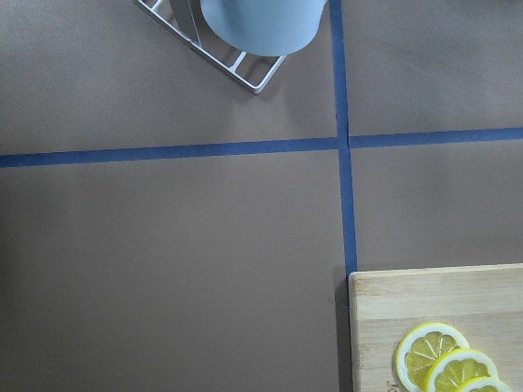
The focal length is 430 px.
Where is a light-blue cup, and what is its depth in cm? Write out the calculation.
Location: (259, 27)
Edge pixels: (212, 28), (317, 28)
Size in the image = 317 - 212 = 105 px
True size ≈ 6.3 cm
Distance = focal length × true size / size in the image = 430 × 6.3 / 105 = 25.8 cm
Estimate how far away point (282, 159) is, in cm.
35.4
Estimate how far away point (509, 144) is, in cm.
35.9
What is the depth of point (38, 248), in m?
0.347
